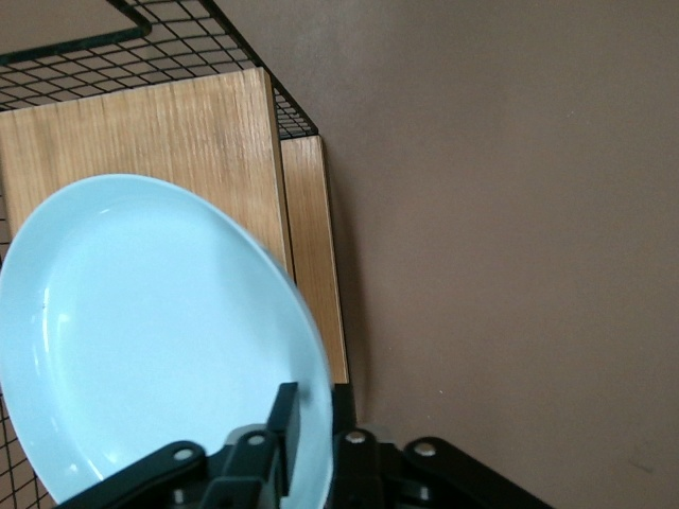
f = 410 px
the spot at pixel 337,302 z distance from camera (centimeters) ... 34
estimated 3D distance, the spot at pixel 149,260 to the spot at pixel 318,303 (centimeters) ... 18
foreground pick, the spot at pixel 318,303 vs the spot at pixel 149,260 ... spot at pixel 149,260
